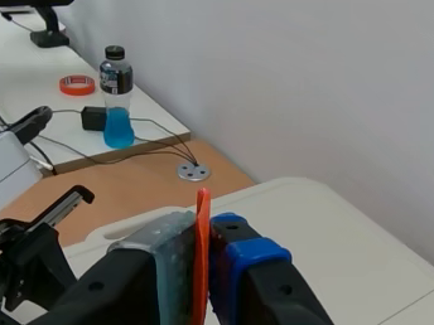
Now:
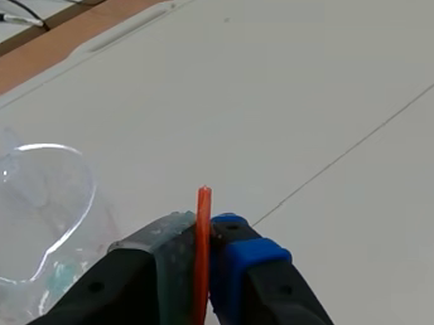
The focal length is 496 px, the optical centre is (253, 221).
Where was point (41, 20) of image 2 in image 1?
[51, 165]
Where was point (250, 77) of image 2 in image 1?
hidden
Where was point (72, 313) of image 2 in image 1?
on the gripper
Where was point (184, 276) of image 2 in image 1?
on the gripper
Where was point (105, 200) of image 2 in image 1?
out of view
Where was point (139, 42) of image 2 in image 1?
hidden
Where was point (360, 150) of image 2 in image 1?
out of view
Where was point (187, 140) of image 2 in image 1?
out of view
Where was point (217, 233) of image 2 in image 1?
on the gripper
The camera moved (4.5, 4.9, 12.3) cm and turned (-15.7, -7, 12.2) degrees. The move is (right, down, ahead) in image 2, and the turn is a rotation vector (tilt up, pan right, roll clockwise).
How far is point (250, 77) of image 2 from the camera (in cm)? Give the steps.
Same point in image 1: hidden, so can't triangulate
Estimated depth ~ 42.6 cm
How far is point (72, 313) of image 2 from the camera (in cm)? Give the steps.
Same point in image 1: it moves with the camera, so can't triangulate
Estimated depth ~ 8.1 cm
